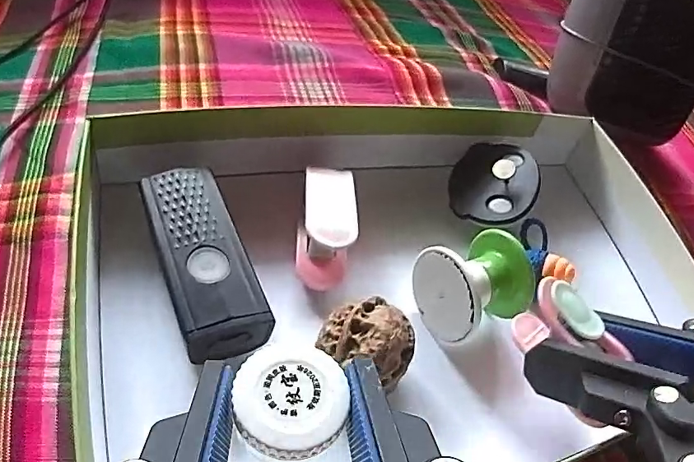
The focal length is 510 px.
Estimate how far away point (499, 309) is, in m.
0.167
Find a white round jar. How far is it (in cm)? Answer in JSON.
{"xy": [290, 404], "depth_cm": 10.6}
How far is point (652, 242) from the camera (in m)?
0.193
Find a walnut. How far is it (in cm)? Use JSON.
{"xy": [368, 337], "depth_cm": 13.9}
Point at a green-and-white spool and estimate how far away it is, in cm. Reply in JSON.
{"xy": [469, 275], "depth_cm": 14.9}
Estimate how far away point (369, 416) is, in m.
0.096
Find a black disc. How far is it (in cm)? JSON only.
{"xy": [496, 182], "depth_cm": 20.3}
